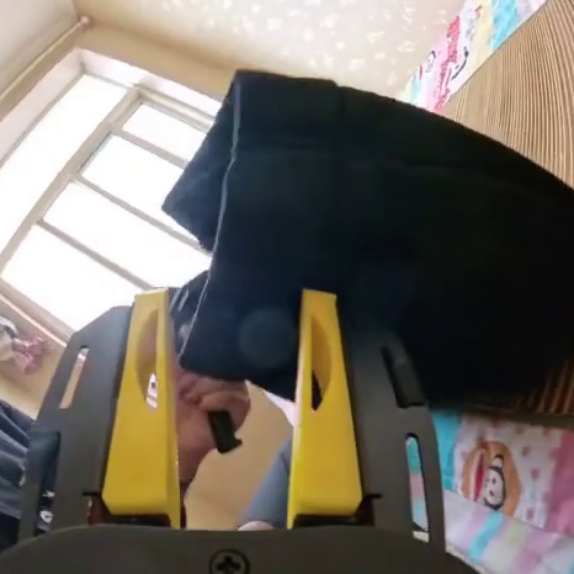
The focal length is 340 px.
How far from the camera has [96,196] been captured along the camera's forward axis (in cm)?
231.8

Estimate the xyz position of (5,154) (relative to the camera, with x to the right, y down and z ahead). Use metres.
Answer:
(-2.378, -1.204, 2.187)

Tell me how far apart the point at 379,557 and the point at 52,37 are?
3.810 metres

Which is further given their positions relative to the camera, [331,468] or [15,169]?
[15,169]

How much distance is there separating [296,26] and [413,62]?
30.86 inches

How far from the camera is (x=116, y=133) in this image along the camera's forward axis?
2445mm

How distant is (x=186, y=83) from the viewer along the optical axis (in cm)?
238.8

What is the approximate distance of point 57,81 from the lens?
2.315 meters

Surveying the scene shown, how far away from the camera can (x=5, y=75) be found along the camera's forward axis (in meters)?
1.976

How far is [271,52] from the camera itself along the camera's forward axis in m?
2.182

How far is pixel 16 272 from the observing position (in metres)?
2.023

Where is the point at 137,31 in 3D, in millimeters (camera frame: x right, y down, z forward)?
(-1204, -2274, 2337)

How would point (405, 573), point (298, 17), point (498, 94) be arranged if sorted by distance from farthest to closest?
point (298, 17) > point (498, 94) > point (405, 573)

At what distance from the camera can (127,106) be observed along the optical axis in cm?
252.3

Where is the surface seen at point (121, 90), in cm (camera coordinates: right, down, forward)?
(-141.3, -179.5, 255.2)

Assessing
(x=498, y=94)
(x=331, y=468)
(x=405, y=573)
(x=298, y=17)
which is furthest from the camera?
(x=298, y=17)

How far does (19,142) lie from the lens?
7.329 ft

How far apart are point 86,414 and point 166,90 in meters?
3.094

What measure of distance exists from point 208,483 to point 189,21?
131.16 inches

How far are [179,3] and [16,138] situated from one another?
179.9cm

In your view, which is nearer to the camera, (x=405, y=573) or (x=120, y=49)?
(x=405, y=573)

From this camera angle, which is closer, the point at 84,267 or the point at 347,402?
the point at 347,402

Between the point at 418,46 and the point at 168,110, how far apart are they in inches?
79.21
